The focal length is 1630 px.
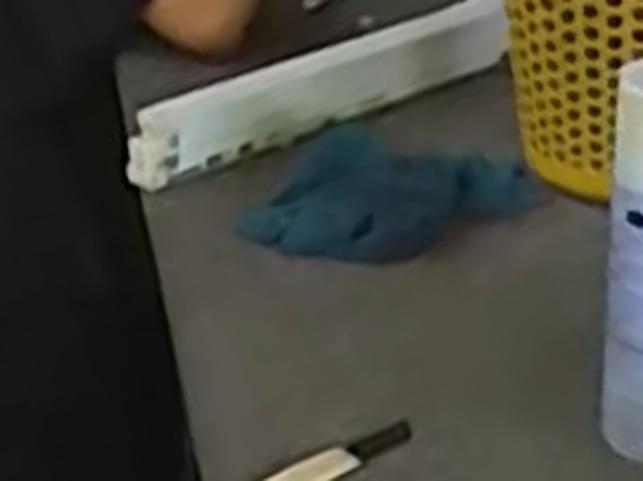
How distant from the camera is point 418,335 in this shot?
3.346ft

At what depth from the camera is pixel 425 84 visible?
4.542ft

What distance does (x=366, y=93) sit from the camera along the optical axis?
4.465ft

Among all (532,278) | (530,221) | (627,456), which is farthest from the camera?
(530,221)

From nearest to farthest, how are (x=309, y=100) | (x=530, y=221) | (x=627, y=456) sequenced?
1. (x=627, y=456)
2. (x=530, y=221)
3. (x=309, y=100)

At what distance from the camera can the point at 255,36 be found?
1557mm

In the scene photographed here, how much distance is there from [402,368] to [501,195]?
23.6 cm

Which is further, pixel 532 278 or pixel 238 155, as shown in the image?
pixel 238 155

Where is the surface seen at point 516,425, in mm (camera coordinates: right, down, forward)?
(110, 104, 923)

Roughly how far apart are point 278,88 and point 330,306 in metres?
0.295

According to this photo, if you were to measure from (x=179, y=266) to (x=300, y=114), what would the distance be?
24.0cm

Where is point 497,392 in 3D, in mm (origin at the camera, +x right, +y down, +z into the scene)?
(103, 89, 957)

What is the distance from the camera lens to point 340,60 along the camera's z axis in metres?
1.373

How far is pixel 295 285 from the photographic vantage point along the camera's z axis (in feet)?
3.634

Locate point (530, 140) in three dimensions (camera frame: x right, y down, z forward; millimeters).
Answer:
(153, -73, 1194)

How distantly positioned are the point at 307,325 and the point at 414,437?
0.149 meters

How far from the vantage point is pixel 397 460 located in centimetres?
89.5

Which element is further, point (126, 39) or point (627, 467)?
point (126, 39)

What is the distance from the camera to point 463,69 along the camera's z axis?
139.7 centimetres

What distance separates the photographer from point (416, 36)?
4.620 feet

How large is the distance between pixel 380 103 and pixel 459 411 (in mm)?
474

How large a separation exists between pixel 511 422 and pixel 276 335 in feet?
0.562

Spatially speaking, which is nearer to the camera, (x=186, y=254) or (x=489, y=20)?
(x=186, y=254)
